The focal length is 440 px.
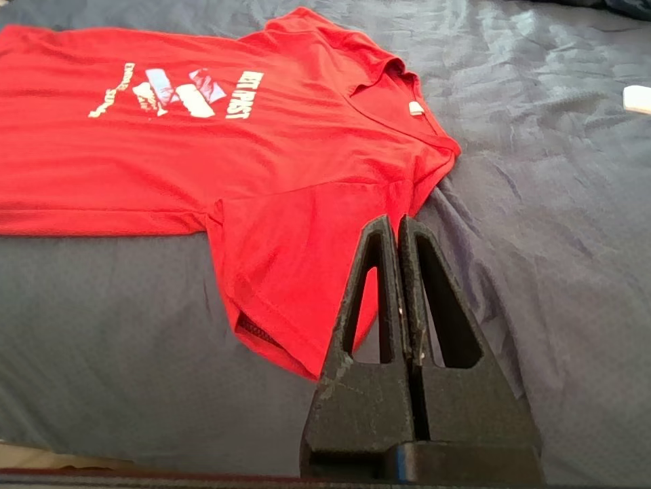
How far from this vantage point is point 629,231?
0.341 meters

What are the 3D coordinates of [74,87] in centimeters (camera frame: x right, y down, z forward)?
(-29.4, -18.4, 53.1)

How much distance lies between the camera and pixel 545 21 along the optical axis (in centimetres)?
73.2

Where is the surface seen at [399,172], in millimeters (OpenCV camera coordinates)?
(61, -60, 359)

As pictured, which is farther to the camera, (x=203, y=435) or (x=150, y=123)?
(x=150, y=123)

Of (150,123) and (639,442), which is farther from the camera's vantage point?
(150,123)

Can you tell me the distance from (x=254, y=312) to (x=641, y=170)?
15.36 inches

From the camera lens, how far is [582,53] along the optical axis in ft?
2.073

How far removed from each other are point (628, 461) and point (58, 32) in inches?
33.22

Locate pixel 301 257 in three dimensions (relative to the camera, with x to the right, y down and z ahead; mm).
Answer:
(-18, 9, 329)

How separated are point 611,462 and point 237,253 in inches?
10.91

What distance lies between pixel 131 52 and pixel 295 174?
0.360 meters

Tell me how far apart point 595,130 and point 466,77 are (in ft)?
0.606

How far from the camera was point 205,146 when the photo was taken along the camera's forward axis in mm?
438

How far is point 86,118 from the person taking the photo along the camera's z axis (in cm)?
48.1

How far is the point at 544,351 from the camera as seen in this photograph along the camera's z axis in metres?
0.273

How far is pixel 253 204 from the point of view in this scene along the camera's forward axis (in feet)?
1.199

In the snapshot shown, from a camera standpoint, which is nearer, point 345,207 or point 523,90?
point 345,207

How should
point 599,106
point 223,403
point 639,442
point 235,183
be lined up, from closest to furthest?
point 639,442 < point 223,403 < point 235,183 < point 599,106

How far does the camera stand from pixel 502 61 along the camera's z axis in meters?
0.610

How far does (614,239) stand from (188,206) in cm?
35.0

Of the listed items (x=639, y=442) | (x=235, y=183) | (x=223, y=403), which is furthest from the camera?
(x=235, y=183)

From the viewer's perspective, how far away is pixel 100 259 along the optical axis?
1.152 ft
